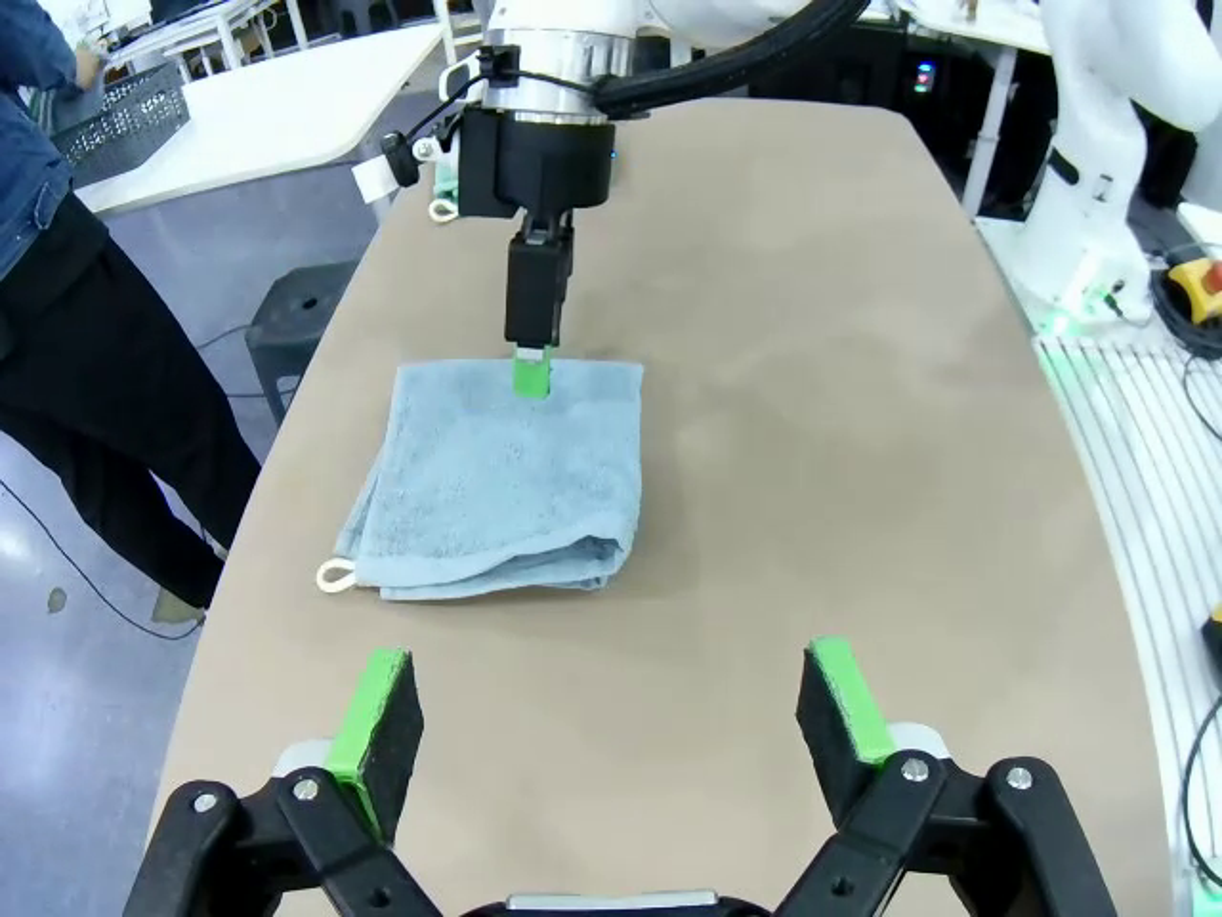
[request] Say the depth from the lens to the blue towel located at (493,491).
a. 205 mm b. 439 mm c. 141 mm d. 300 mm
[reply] b.
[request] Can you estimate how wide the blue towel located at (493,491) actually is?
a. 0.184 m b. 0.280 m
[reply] a.
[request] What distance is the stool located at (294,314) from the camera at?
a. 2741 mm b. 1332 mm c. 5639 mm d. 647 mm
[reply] b.
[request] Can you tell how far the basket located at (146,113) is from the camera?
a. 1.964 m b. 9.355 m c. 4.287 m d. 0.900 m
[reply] d.
